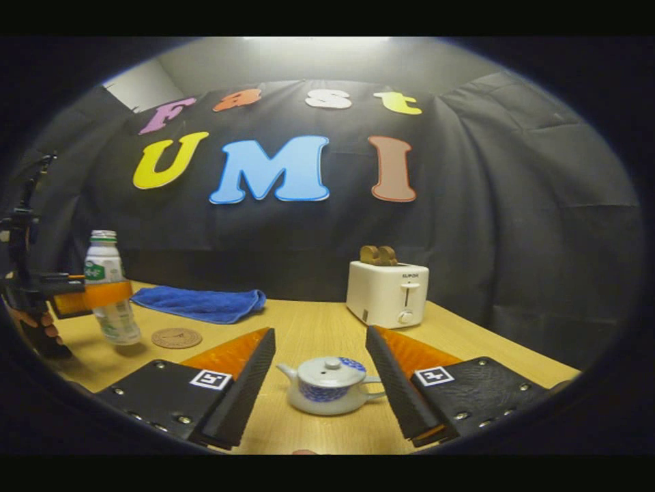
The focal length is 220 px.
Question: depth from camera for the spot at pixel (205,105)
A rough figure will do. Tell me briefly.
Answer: 67 cm from the camera.

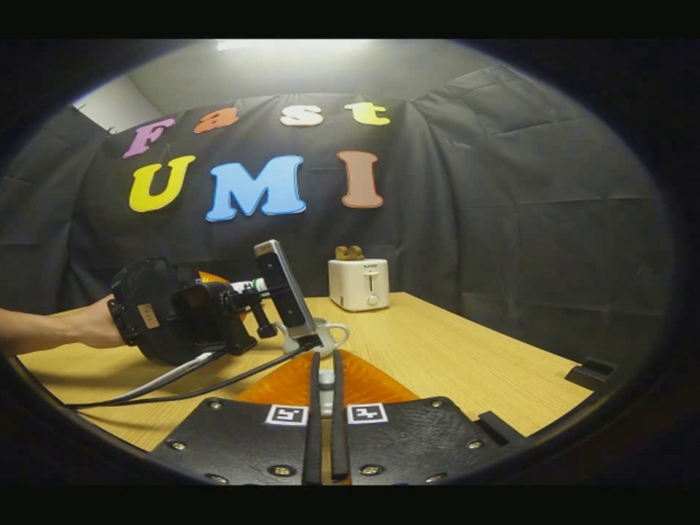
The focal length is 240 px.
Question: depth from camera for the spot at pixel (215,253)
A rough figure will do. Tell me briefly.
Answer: 71 cm from the camera.

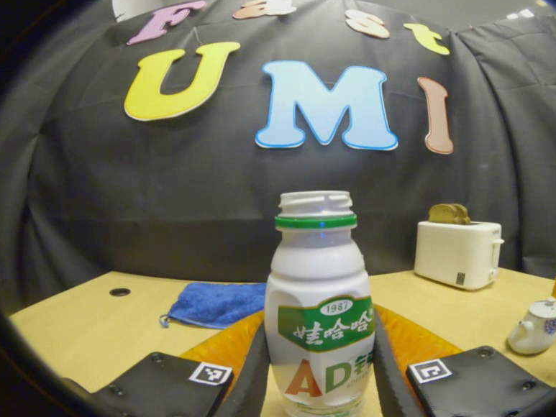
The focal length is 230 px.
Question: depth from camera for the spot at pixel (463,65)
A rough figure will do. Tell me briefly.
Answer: 55 cm from the camera.

